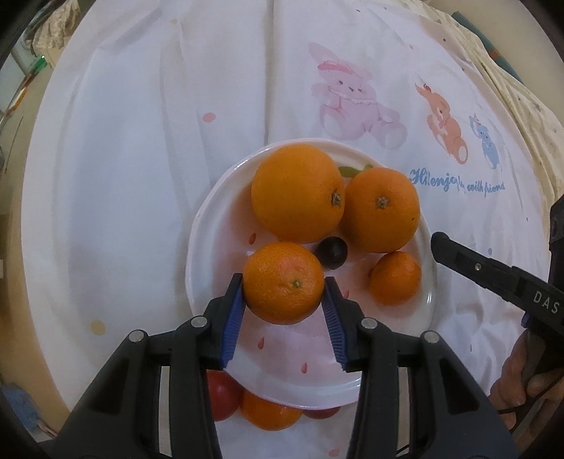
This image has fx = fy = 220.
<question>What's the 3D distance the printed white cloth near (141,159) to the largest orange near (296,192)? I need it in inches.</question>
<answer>4.6</answer>
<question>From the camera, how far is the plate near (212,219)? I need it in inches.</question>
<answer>5.1</answer>
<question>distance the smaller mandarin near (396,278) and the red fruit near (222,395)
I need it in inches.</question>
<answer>5.5</answer>
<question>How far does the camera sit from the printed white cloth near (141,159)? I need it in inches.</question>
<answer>5.1</answer>
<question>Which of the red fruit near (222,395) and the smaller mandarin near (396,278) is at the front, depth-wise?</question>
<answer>red fruit</answer>
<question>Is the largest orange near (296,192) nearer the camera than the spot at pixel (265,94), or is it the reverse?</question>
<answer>largest orange near (296,192)</answer>
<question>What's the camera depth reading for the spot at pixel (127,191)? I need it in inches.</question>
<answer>4.8</answer>
